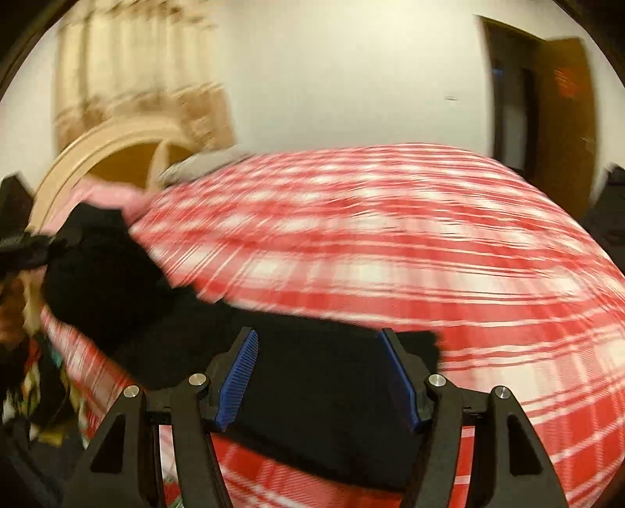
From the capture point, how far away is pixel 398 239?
39.6 centimetres

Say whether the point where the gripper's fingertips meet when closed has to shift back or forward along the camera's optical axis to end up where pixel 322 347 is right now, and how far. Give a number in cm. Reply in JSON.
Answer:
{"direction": "forward", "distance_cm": 10.4}

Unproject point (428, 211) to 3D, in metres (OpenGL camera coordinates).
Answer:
(0.247, 0.124, -0.471)

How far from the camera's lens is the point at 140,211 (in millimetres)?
796

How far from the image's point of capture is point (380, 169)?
0.808 meters

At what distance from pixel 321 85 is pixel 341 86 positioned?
190mm

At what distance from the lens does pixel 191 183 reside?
110.5 centimetres

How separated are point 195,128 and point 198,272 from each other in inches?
60.70

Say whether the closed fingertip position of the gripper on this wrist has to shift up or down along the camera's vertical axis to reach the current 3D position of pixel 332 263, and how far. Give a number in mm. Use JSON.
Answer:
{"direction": "up", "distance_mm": 44}

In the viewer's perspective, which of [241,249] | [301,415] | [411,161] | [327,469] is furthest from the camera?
[411,161]

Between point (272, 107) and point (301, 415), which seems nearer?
point (301, 415)

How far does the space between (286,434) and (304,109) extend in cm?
246.6

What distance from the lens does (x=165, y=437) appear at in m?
0.174

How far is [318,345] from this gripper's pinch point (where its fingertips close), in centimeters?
11.5

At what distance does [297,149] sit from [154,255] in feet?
6.896

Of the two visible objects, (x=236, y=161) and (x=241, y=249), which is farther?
(x=236, y=161)

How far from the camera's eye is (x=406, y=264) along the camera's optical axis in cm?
33.5

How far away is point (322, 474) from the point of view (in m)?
0.137

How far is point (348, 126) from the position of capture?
6.513 ft

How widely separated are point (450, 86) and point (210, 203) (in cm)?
232.3

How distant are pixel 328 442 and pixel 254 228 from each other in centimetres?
44.9

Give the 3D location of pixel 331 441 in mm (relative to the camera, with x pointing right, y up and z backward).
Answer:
(13, -138, -156)

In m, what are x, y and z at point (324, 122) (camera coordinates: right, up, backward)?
(0.096, 1.410, -2.005)

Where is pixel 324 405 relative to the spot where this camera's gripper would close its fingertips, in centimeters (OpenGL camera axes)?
(0.7, -8.1, -5.3)

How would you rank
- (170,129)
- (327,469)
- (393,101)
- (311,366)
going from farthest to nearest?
(393,101), (170,129), (311,366), (327,469)

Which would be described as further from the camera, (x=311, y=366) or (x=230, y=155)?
(x=230, y=155)

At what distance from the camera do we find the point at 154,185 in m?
1.163
